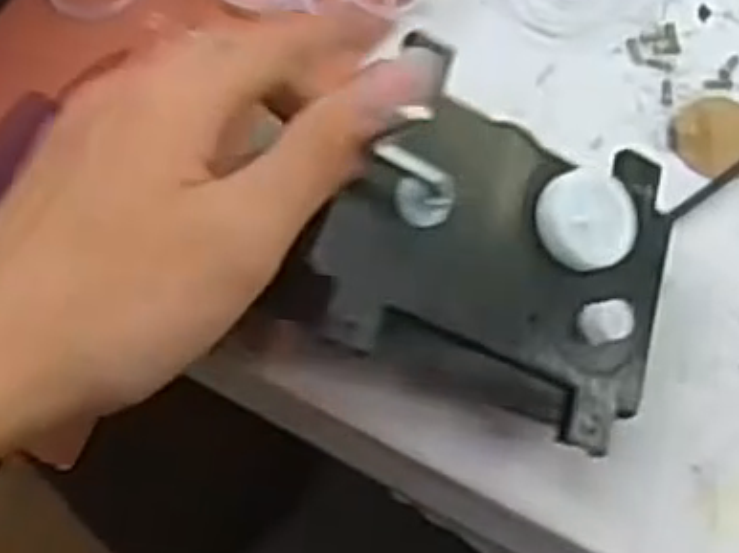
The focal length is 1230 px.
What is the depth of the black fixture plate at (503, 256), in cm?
30.9
